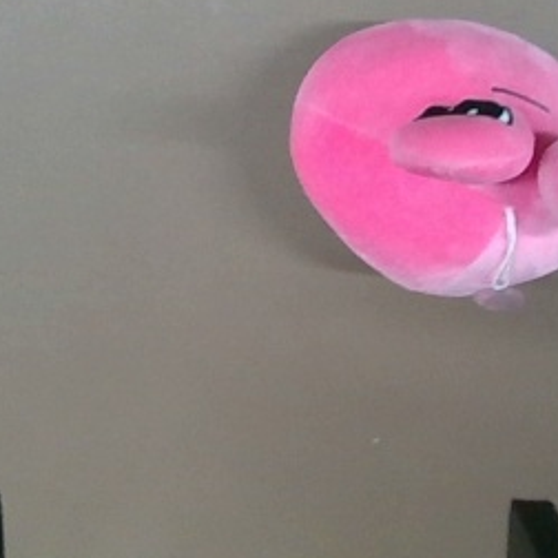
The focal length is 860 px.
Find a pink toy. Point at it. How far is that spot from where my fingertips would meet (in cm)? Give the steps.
Where the fingertips would meet: at (256, 553), depth ≈ 16.4 cm
Pink toy: at (452, 151), depth ≈ 36.4 cm
Ahead = object depth − fingertip depth = 36.4 − 16.4 = 20.0 cm
Right of the fingertips ≈ 7.1 cm
Down from the fingertips ≈ -9.5 cm
Distance = √(ahead² + right² + down²) = √(20.0² + 7.1² + (-9.5)²) = 23.3 cm
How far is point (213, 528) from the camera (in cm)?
63.0
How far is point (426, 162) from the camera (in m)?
0.371
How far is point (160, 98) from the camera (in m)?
0.553
